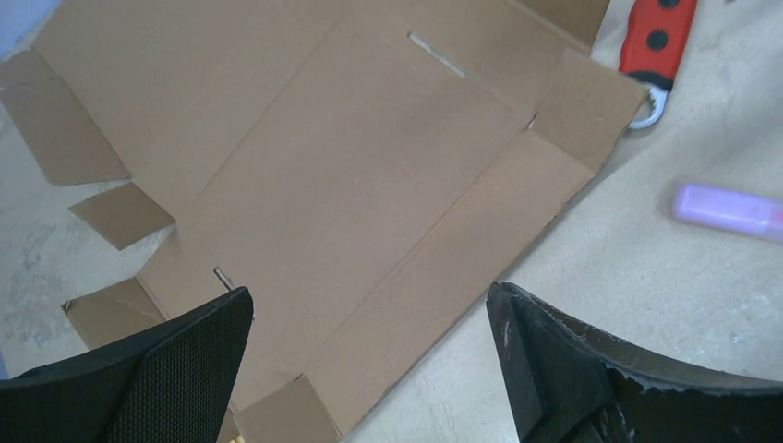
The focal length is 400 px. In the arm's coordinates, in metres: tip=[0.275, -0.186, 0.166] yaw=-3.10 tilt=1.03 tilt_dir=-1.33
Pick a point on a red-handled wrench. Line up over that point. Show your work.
Red-handled wrench: at (661, 36)
Spot straight below the gripper: (446, 289)
Offset right in the picture ≈ 0.143 m
Offset up in the picture ≈ 0.159 m
Picture right, in the arm's axes = (cos(yaw), sin(yaw)) = (cos(-3.10), sin(-3.10)) = (-0.999, -0.042)
Picture up, in the arm's axes = (-sin(yaw), cos(yaw)) = (0.042, -0.999)
Move = offset right · picture right + offset up · picture up = 0.143 · (-0.999, -0.042) + 0.159 · (0.042, -0.999) = (-0.136, -0.165) m
Target = tip + move = (0.275, -0.186) + (-0.136, -0.165) = (0.139, -0.351) m
Length of the move = √((-0.136)² + (-0.165)²) = 0.214 m
Lined up already (within 0.02 m)? 0.214 ≥ 0.02, so no
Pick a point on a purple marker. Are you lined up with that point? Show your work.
Purple marker: at (710, 207)
Spot straight below the gripper: (446, 289)
Offset right in the picture ≈ 0.159 m
Offset up in the picture ≈ 0.048 m
Picture right, in the arm's axes = (cos(yaw), sin(yaw)) = (cos(-3.10), sin(-3.10)) = (-0.999, -0.042)
Picture up, in the arm's axes = (-sin(yaw), cos(yaw)) = (0.042, -0.999)
Move = offset right · picture right + offset up · picture up = 0.159 · (-0.999, -0.042) + 0.048 · (0.042, -0.999) = (-0.157, -0.055) m
Target = tip + move = (0.275, -0.186) + (-0.157, -0.055) = (0.118, -0.241) m
Length of the move = √((-0.157)² + (-0.055)²) = 0.166 m
Lined up (within 0.02 m)? 0.166 ≥ 0.02, so no
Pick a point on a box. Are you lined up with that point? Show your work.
Box: at (363, 138)
Spot straight below the gripper: (446, 289)
Offset right in the picture ≈ -0.064 m
Offset up in the picture ≈ 0.117 m
Picture right, in the arm's axes = (cos(yaw), sin(yaw)) = (cos(-3.10), sin(-3.10)) = (-0.999, -0.042)
Picture up, in the arm's axes = (-sin(yaw), cos(yaw)) = (0.042, -0.999)
Move = offset right · picture right + offset up · picture up = -0.064 · (-0.999, -0.042) + 0.117 · (0.042, -0.999) = (0.069, -0.114) m
Target = tip + move = (0.275, -0.186) + (0.069, -0.114) = (0.344, -0.300) m
Length of the move = √(0.069² + (-0.114)²) = 0.133 m
Lined up (within 0.02 m)? 0.133 ≥ 0.02, so no
